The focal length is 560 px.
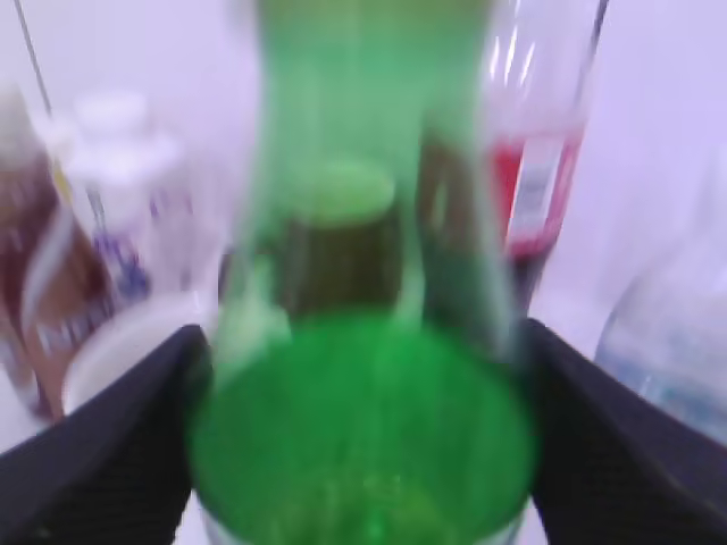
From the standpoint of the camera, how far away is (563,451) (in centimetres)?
9.3

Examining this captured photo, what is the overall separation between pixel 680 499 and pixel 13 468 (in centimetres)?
8.0

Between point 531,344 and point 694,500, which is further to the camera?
point 531,344

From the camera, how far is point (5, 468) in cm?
7.1

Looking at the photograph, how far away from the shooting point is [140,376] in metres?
0.095

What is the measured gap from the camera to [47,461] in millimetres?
72

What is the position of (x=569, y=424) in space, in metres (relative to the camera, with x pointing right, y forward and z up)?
(0.033, 0.090, -0.028)

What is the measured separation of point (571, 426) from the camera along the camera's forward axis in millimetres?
89

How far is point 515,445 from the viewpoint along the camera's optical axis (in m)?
0.094

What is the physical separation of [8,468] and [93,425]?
0.041ft

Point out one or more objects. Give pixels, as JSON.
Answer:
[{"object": "sprite", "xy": [364, 420]}]

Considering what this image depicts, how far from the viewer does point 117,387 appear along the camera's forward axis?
0.092m

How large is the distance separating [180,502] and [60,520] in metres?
0.044

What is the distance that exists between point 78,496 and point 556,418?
73 mm

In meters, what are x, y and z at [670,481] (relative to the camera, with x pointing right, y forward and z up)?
(0.035, 0.065, -0.027)

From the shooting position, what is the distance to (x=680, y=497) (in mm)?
62

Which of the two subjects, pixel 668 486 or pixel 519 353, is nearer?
pixel 668 486
